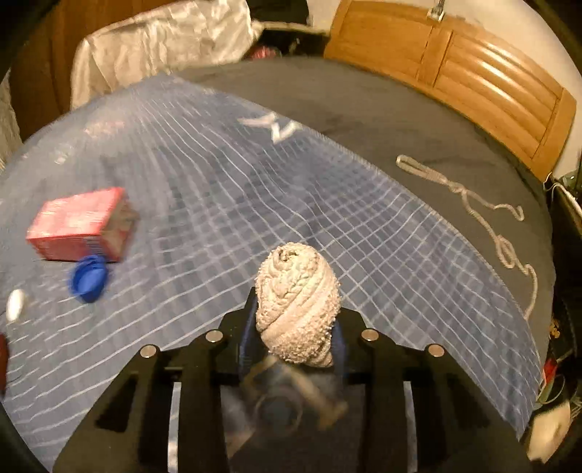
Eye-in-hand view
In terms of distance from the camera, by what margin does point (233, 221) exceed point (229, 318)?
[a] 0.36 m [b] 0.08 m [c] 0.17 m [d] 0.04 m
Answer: [b]
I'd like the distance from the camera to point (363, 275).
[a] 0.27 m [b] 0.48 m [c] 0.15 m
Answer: [c]
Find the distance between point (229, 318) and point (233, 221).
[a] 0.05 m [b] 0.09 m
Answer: [b]
